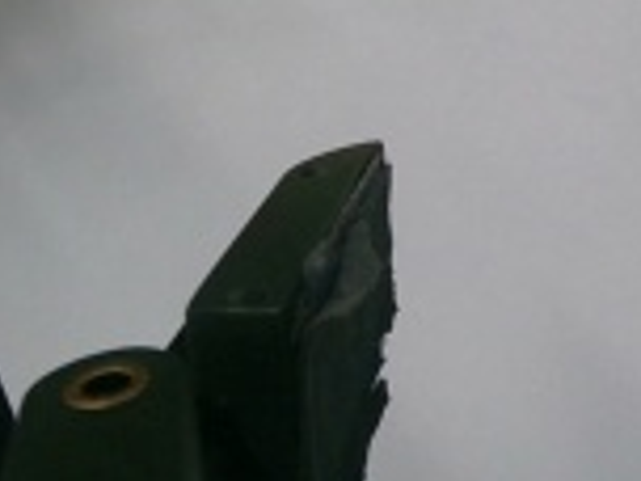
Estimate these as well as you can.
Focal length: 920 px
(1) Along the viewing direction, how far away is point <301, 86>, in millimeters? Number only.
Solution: 311
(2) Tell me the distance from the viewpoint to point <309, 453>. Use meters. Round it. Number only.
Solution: 0.08
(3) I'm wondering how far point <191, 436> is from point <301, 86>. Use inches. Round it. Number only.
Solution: 10
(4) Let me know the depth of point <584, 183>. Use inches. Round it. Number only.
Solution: 10
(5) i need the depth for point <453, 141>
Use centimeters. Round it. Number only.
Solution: 27
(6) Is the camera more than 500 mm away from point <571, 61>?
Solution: no
